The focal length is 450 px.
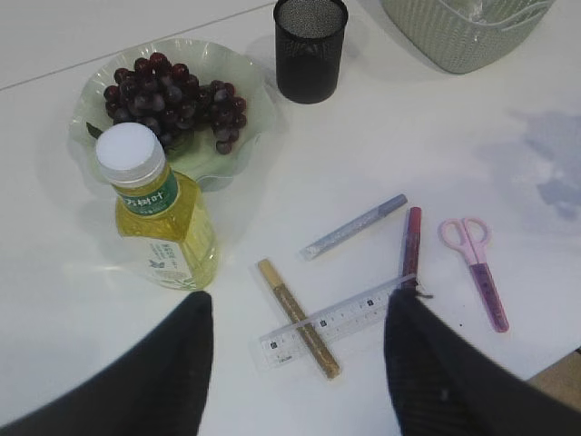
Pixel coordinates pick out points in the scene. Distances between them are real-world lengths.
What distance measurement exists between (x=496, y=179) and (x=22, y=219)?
52.6cm

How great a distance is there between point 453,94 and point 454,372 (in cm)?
55.0

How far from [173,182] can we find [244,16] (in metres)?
0.406

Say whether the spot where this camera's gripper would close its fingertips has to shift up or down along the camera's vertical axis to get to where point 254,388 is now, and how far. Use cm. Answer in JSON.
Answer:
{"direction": "down", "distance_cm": 13.6}

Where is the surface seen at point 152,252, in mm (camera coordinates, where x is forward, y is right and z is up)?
(359, -111, -40)

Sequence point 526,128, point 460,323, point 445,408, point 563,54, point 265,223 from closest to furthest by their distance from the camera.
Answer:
1. point 445,408
2. point 460,323
3. point 265,223
4. point 526,128
5. point 563,54

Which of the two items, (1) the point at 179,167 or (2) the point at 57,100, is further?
(2) the point at 57,100

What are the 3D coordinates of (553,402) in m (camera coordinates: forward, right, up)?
(0.070, 0.041, -0.031)

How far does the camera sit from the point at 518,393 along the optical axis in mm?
73

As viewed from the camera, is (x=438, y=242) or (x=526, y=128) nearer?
(x=438, y=242)

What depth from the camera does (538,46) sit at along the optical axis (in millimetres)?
612

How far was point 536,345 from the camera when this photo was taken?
424 mm

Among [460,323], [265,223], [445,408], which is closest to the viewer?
[445,408]

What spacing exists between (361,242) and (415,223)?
6.0 centimetres

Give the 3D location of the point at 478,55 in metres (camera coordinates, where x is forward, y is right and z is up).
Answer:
(0.552, 0.230, 0.179)

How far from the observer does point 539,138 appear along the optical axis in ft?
1.767

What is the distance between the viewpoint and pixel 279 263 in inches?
18.20

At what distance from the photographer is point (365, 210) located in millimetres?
493

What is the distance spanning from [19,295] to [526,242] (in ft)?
1.708

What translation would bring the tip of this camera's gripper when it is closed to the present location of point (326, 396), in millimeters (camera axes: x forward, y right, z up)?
(282, 29, -142)

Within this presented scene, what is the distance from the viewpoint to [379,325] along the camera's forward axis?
0.432 metres

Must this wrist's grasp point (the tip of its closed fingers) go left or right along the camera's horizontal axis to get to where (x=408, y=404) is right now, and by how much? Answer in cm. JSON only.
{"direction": "right", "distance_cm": 2.4}

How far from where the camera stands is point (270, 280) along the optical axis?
1.468ft

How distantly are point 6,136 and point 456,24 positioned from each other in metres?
0.546

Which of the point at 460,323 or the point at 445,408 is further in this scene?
the point at 460,323

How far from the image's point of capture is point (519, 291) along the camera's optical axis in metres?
0.449

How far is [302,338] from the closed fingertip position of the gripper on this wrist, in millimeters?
318
